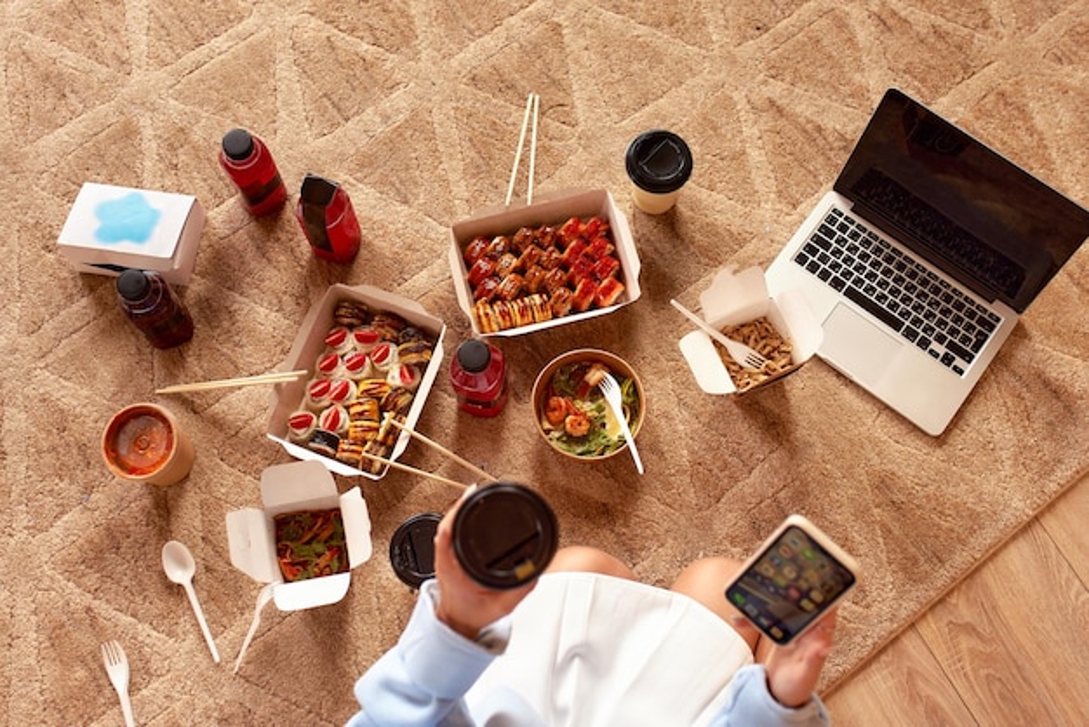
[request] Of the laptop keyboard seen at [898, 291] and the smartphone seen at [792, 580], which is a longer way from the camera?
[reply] The laptop keyboard is the more distant one.
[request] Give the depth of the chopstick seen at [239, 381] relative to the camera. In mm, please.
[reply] Roughly 1762 mm.
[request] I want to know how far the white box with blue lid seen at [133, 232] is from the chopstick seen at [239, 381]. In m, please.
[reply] Approximately 0.259 m.
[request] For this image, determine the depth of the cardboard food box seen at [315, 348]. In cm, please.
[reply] Somewhere near 181.1 cm.
